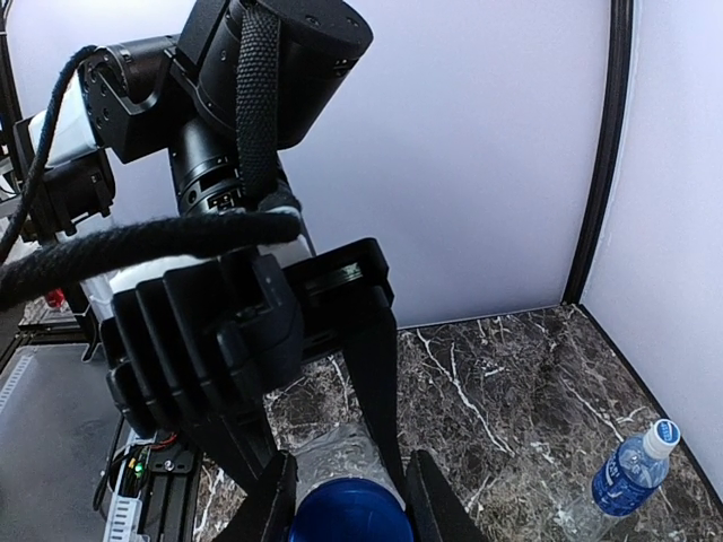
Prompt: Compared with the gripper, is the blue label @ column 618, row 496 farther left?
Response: nope

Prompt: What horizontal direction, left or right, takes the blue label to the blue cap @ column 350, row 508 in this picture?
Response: left

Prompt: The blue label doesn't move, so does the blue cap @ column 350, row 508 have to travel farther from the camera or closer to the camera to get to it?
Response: farther

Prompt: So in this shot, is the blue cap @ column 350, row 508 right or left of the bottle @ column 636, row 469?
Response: left

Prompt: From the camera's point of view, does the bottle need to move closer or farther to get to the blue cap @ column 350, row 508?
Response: closer

